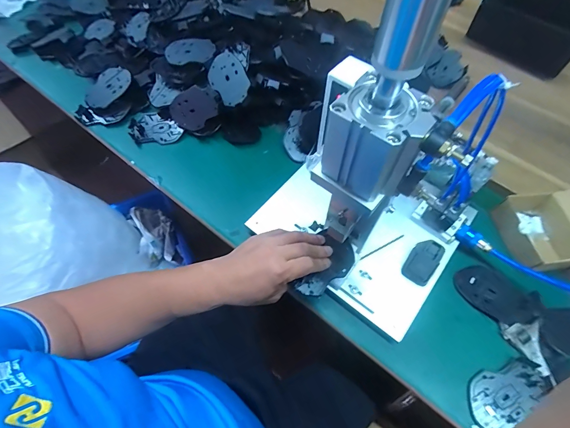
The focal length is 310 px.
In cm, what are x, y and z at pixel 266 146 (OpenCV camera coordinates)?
(-4.0, -14.3, 66.4)

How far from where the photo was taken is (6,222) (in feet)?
2.259

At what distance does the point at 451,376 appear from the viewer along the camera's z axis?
455mm

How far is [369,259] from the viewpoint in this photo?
507 millimetres

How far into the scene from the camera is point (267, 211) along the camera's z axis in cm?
57.2

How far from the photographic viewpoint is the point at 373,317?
0.466 meters

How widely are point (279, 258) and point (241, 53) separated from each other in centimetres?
45.7

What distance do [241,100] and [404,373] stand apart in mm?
544

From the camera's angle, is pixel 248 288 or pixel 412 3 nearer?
pixel 412 3

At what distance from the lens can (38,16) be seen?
84.0cm

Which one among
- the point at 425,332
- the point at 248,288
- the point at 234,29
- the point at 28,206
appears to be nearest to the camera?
the point at 248,288

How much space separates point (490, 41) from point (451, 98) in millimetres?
394

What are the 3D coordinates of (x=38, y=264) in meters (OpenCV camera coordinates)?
(-0.525, 0.108, 0.668)

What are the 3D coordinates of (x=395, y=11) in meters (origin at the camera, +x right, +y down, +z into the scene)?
(0.062, -0.113, 0.176)

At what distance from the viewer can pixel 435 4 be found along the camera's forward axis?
0.167 m

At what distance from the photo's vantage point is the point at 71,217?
780 mm

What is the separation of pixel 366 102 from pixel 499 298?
0.435 metres

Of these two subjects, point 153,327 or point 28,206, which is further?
point 28,206

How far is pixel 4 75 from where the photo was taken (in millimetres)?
1252

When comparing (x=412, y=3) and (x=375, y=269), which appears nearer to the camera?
(x=412, y=3)

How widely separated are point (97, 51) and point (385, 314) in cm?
88.0

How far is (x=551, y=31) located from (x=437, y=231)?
2.345 ft

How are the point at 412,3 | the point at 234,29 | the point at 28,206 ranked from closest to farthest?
the point at 412,3, the point at 234,29, the point at 28,206
